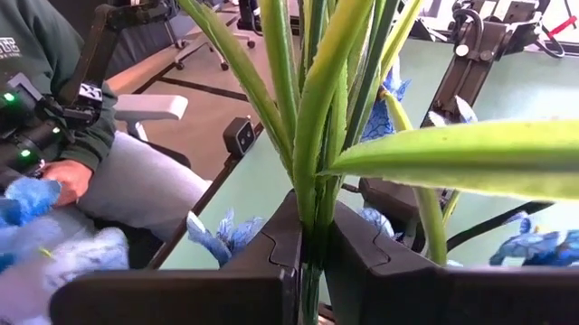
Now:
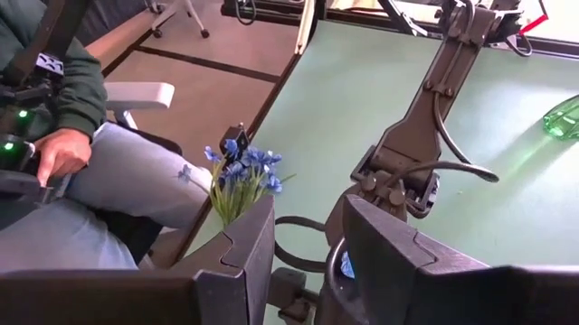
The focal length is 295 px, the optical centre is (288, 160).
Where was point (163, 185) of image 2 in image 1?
[166, 194]
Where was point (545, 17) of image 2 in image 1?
[574, 18]
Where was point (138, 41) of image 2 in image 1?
[161, 72]
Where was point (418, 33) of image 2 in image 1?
[437, 39]
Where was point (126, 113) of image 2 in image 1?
[138, 124]
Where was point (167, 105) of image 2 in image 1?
[179, 117]
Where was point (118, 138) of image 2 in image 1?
[125, 144]
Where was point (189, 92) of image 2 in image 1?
[205, 119]
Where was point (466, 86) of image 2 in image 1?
[491, 87]
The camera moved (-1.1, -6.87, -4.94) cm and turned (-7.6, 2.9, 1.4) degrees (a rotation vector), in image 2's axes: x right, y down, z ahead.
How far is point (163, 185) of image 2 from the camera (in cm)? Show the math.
Same point in image 1: (166, 194)
Lens distortion: small
Without the rotation = (166, 194) rotated by (7.6, -2.9, -1.4) degrees = (149, 158)
Disparity in y = 158 - 185 = -27 px
Pixels from centre = 158 - 160 = -2 px
Depth = (focal length * move down - pixels from centre * move ahead) / disparity = (295 * (-6.87) - (-2) * (-4.94)) / (-27) = (-2026.65 - 9.88) / (-27) = -2036.53 / (-27) = 75.4 cm
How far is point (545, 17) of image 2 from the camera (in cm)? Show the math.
Same point in image 1: (574, 18)
Lens distortion: small
Without the rotation = (574, 18) rotated by (7.6, -2.9, -1.4) degrees = (563, -33)
Disparity in y = -33 - 17 = -50 px
Pixels from centre = -33 - 160 = -193 px
Depth = (focal length * move down - pixels from centre * move ahead) / disparity = (295 * (-6.87) - (-193) * (-4.94)) / (-50) = (-2026.65 - 953.42) / (-50) = -2980.07 / (-50) = 59.6 cm
